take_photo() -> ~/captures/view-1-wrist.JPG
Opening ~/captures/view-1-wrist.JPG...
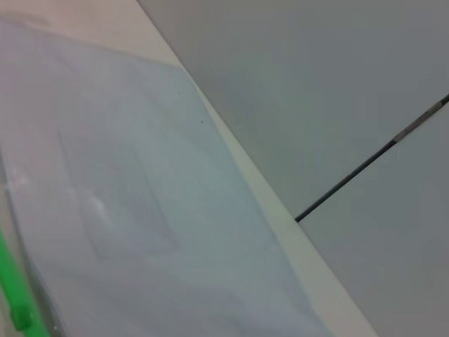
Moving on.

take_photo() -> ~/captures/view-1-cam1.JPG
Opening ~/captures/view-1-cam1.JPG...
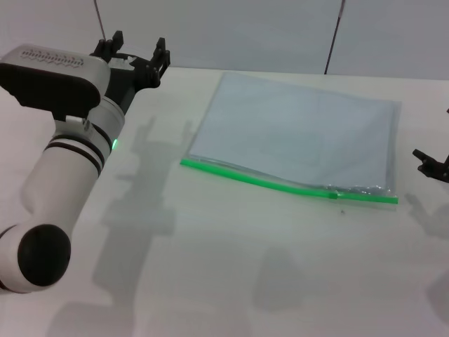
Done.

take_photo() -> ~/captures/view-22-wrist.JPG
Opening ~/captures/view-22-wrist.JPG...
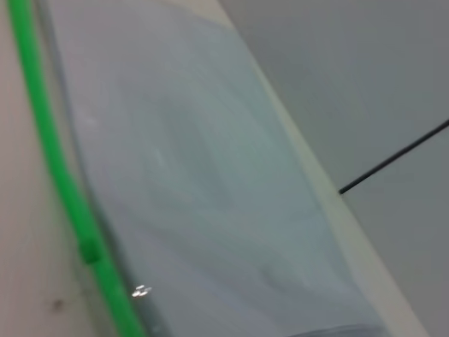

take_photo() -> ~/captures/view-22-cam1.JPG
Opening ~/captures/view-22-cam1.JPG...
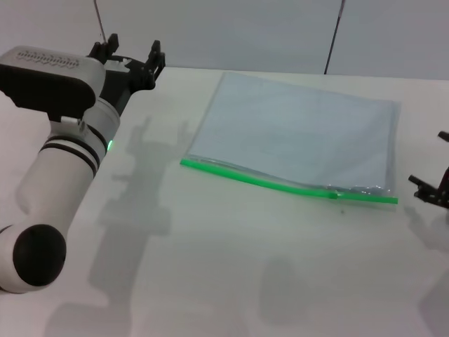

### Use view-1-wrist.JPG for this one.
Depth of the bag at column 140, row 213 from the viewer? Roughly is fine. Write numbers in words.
thirty-four centimetres

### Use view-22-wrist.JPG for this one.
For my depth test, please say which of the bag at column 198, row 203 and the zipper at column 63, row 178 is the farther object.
the bag

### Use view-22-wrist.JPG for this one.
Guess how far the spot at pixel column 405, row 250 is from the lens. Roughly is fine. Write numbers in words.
forty-three centimetres

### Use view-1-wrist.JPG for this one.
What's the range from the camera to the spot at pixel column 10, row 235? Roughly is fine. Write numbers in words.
twenty-seven centimetres

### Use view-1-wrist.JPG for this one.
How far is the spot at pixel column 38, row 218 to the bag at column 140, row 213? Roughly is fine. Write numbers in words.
seven centimetres

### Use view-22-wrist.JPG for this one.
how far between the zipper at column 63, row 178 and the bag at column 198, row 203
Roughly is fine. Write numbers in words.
nine centimetres

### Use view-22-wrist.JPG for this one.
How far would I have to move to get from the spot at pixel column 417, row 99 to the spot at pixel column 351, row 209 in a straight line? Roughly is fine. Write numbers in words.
eleven centimetres

